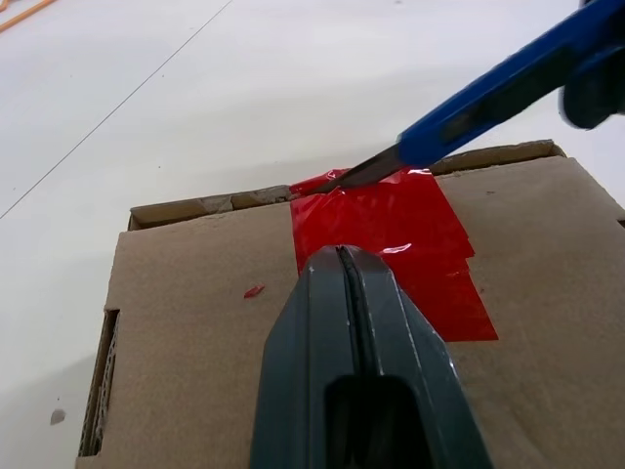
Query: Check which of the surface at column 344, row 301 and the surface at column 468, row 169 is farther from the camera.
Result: surface at column 468, row 169
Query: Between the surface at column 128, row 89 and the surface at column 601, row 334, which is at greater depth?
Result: surface at column 128, row 89
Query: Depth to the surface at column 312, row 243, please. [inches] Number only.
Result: 4
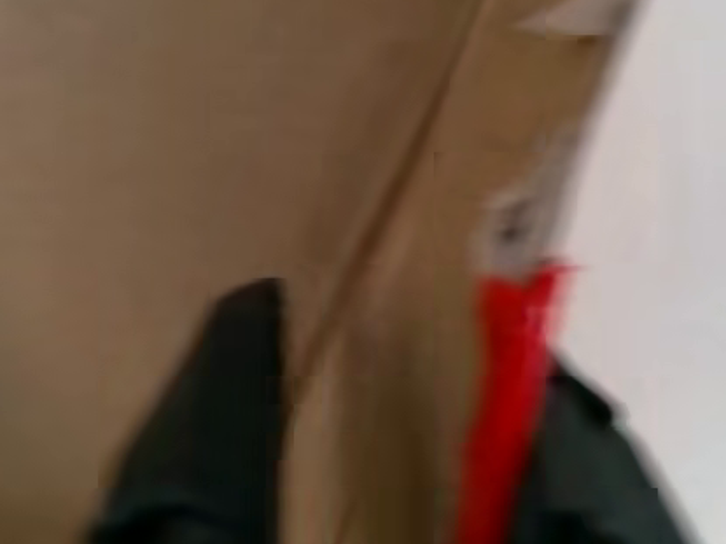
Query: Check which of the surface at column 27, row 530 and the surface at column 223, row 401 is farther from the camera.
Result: surface at column 27, row 530
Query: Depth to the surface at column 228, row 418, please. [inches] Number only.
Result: 3
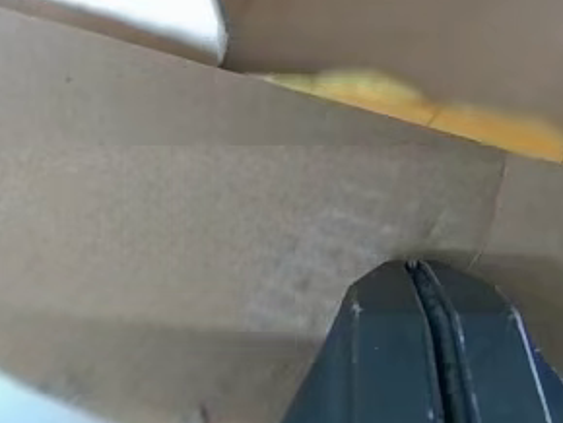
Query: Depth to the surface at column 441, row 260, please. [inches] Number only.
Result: 4
